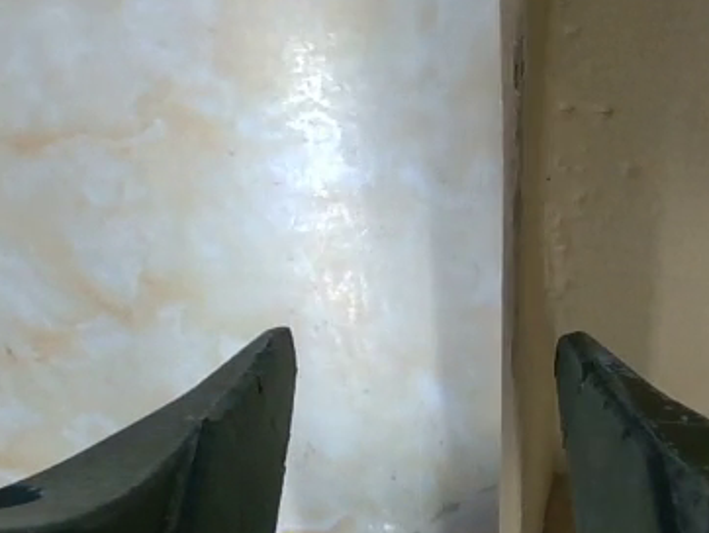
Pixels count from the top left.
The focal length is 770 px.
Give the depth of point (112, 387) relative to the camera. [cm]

27 cm

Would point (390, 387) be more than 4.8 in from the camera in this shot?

yes

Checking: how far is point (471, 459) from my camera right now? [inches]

9 in

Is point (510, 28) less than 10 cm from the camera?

no

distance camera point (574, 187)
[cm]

19 cm

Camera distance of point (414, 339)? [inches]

9 in

